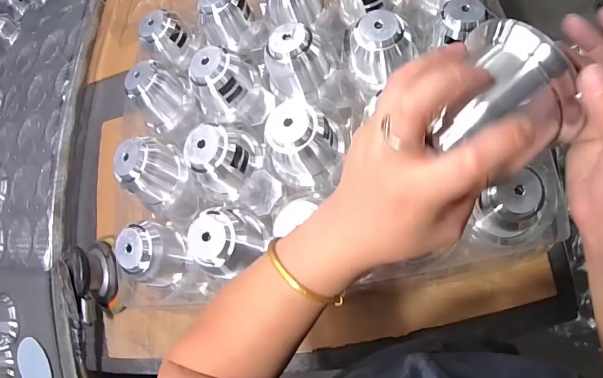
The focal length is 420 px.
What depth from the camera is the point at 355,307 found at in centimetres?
52.1

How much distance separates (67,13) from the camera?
836mm

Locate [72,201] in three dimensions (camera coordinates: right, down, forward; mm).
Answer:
(-450, 34, 711)

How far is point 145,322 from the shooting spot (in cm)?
60.1

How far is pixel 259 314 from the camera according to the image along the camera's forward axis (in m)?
0.28

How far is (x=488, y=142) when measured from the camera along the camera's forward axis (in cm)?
16.7

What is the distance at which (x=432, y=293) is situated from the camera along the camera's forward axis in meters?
0.51

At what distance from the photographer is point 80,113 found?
2.505 ft

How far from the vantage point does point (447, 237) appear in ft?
0.75

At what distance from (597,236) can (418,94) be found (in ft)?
0.47

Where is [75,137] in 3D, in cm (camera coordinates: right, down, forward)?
(-46.5, -8.5, 74.2)

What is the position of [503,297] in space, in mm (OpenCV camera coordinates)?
(254, 149, 484)

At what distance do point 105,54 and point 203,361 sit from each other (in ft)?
2.30

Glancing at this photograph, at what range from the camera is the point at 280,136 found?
0.45 metres
